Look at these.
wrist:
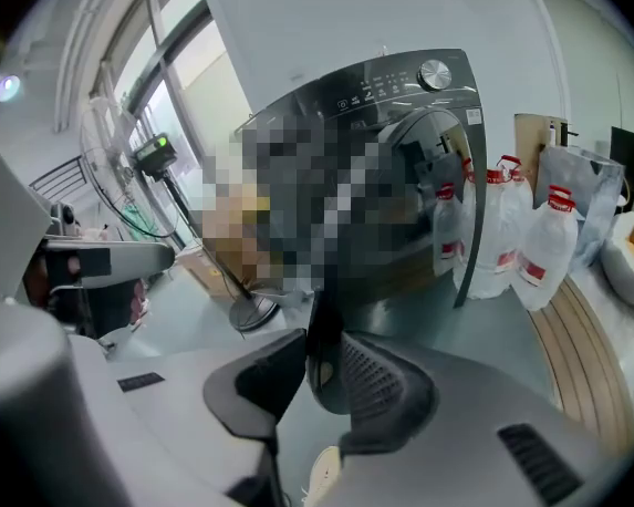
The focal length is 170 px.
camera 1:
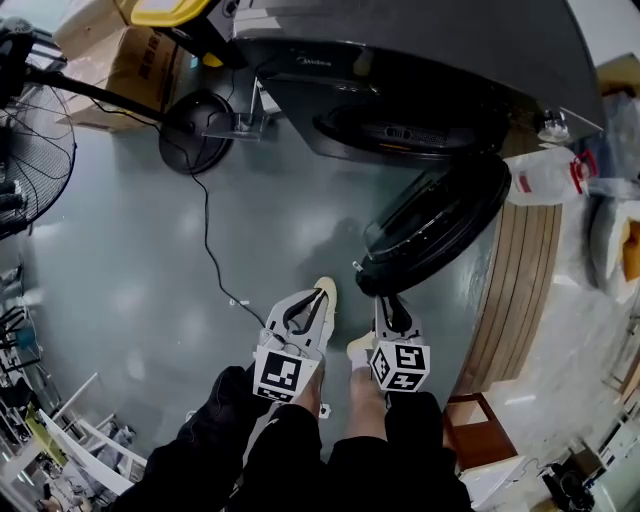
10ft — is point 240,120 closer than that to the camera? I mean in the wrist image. Yes
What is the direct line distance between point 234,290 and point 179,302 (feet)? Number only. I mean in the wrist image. 3.7
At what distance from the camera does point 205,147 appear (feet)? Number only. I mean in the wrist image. 5.0
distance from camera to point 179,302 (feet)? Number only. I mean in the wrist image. 5.7
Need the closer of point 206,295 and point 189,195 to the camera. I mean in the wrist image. point 206,295
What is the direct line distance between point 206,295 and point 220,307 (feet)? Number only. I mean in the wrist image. 1.4
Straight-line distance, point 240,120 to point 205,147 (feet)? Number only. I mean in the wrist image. 2.0
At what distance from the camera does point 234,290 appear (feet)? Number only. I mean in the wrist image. 4.3
